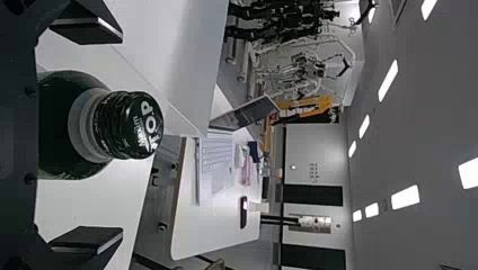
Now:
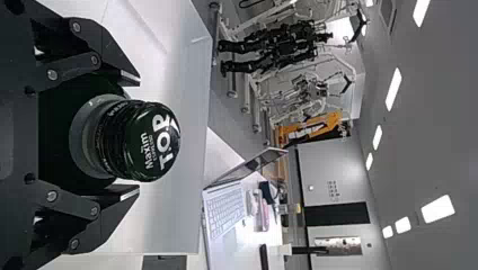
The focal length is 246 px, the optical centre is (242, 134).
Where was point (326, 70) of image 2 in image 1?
[326, 50]
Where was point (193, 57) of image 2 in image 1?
out of view
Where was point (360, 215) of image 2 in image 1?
[334, 198]
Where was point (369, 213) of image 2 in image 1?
[343, 197]
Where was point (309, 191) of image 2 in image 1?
[291, 170]
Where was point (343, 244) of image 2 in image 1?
[314, 222]
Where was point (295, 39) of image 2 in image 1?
[302, 13]
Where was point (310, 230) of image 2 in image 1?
[286, 205]
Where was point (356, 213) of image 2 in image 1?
[331, 195]
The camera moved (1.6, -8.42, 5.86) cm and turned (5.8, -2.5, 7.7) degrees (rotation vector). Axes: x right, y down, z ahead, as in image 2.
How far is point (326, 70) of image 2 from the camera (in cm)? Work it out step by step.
Match in image 1: (326, 50)
Lens distortion: small
Without the rotation = (326, 50) rotated by (-5.8, 2.5, -7.7) degrees = (325, 65)
Parallax in y = 65 − 70 = -5 px, too small to triangulate
Estimated depth ≈ 463.5 cm
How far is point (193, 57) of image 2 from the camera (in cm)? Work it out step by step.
Match in image 1: out of view, so can't triangulate
Estimated depth ≈ 41.8 cm
